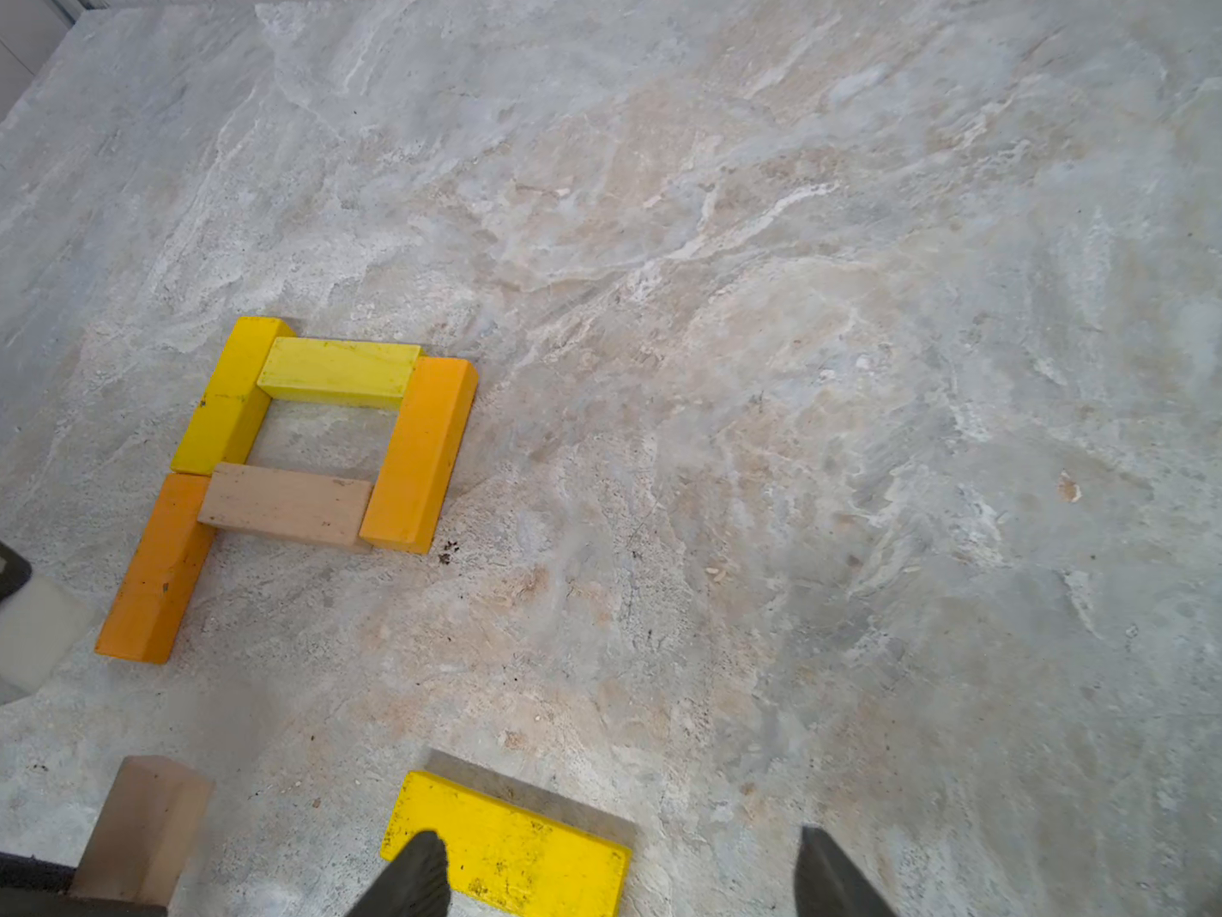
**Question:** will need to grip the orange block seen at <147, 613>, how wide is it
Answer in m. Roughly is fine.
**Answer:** It measures about 0.03 meters.

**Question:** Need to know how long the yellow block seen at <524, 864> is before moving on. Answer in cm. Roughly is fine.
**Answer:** It measures roughly 9 centimeters.

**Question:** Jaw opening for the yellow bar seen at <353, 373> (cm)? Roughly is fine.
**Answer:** Looks like 3 centimeters.

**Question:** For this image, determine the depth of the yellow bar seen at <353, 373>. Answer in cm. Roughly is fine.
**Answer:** It's roughly 30 centimeters from the lens.

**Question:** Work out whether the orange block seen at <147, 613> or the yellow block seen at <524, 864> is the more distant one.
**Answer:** The orange block is further away.

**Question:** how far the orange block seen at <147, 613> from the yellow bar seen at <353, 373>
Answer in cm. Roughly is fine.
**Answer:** approx 15 centimeters

